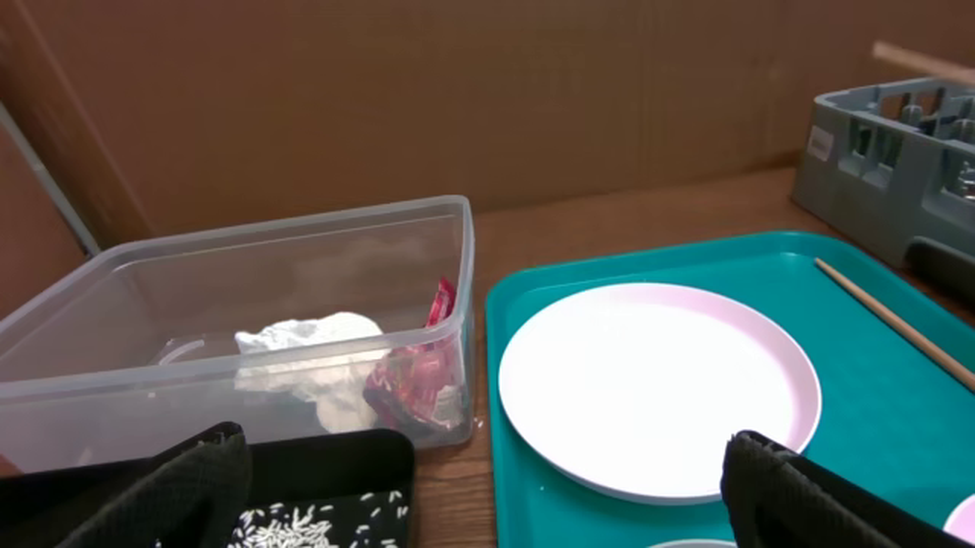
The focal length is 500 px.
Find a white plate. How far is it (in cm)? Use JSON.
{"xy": [651, 367], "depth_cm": 33.0}
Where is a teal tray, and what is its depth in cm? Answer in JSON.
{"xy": [895, 434], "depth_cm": 26.4}
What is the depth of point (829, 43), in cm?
52.6
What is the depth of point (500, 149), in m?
0.58
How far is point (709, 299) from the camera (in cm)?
35.6
